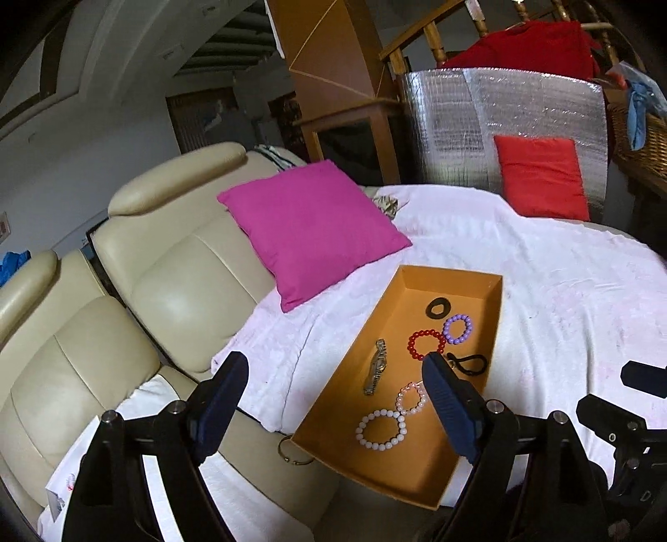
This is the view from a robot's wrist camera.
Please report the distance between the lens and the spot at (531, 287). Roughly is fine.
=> 41cm
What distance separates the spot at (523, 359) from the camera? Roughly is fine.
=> 30cm
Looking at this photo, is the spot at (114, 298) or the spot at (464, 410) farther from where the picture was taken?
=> the spot at (114, 298)
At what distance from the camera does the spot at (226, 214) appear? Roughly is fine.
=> 67cm
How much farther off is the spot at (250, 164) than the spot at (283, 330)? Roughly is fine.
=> 32cm
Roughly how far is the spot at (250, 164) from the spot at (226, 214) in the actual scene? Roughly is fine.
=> 32cm
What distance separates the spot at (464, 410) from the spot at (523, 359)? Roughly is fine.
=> 35cm
